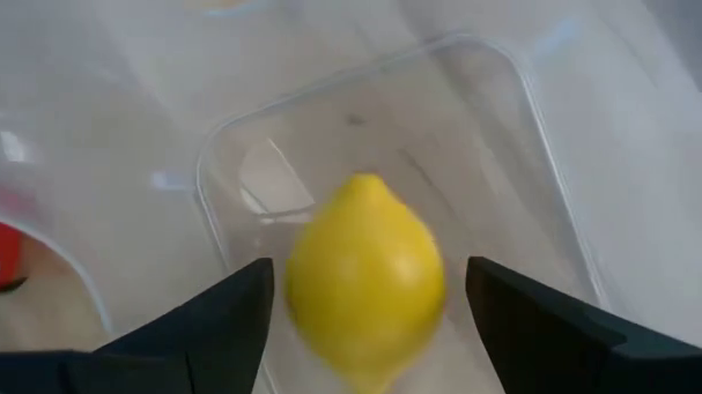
Prompt: I need the tupperware at the lemon. Do I move it left or right in the picture?
Response: Left.

Prompt: In the photo, which way is away from the tupperware for the gripper, vertically speaking?
Response: Down.

Prompt: From what you can see on screen, is the tupperware up or down from the lemon?
Response: Up.

